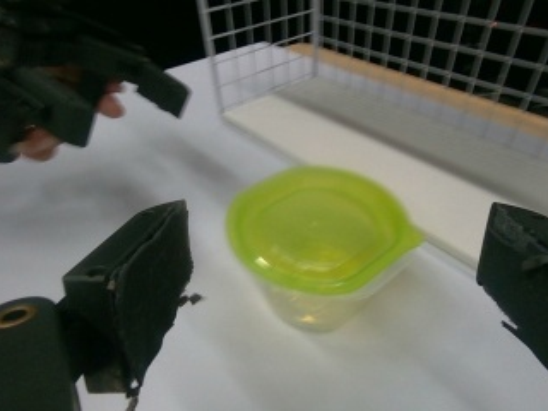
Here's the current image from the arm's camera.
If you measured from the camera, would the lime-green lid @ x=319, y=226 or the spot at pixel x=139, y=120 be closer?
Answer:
Looks like the lime-green lid @ x=319, y=226.
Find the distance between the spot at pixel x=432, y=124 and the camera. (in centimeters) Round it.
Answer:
39 centimeters from the camera.
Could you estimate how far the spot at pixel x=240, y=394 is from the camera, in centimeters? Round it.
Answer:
20 centimeters or so.
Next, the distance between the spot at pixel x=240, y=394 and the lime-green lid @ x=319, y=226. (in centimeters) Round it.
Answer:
About 10 centimeters.
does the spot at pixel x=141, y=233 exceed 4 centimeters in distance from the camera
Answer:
yes
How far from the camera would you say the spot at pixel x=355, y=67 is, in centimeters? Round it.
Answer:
55 centimeters from the camera.
